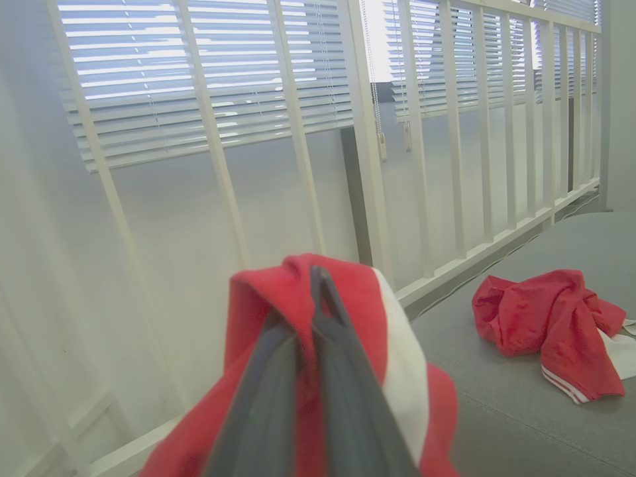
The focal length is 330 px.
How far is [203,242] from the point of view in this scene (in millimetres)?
804

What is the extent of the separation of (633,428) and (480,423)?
170 millimetres

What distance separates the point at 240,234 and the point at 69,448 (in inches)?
18.40

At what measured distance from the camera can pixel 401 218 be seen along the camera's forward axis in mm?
1006

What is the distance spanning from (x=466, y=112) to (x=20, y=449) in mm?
1297

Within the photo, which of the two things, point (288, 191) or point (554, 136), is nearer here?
point (288, 191)

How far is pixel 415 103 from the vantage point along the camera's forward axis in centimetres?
82.6

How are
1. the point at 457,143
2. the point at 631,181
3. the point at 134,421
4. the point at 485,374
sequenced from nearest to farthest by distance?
the point at 485,374, the point at 134,421, the point at 457,143, the point at 631,181

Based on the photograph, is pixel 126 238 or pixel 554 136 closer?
pixel 126 238

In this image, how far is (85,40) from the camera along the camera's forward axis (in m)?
0.508

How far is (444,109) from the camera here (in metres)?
0.946

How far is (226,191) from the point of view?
63.7 cm

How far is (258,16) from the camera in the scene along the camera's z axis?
2.185 feet

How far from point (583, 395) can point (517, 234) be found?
964 millimetres

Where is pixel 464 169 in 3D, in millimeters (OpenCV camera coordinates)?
(472, -223, 1049)

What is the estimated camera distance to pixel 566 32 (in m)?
1.214

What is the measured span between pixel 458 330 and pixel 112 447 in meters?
0.731

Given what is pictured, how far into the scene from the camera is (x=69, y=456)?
1.701 ft

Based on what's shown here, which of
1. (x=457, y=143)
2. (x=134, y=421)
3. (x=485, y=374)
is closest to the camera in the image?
(x=485, y=374)

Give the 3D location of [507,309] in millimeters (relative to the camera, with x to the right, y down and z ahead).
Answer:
(290, 108, 501)

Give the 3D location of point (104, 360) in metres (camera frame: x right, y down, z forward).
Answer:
(-0.449, 0.256, 0.669)

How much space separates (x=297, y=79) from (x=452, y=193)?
62.4 centimetres

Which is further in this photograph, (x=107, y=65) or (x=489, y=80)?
(x=489, y=80)
